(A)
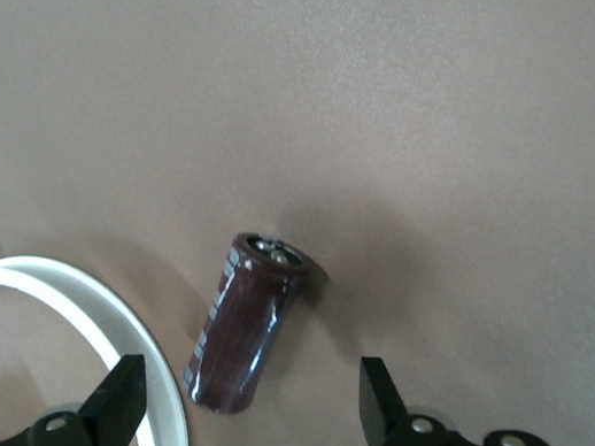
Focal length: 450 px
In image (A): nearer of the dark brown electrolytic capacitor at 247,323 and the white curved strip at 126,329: the dark brown electrolytic capacitor
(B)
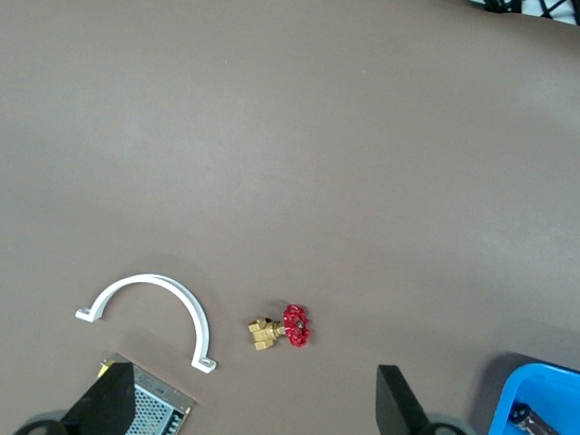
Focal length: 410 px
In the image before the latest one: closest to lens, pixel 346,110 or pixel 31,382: pixel 346,110
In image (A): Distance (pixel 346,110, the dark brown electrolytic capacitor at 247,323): 82 millimetres
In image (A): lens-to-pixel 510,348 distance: 153 millimetres
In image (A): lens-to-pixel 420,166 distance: 154 millimetres
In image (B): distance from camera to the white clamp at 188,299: 523 millimetres
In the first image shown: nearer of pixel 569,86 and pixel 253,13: pixel 569,86
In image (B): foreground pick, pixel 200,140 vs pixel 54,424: pixel 54,424
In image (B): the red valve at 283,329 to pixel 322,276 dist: 83 millimetres
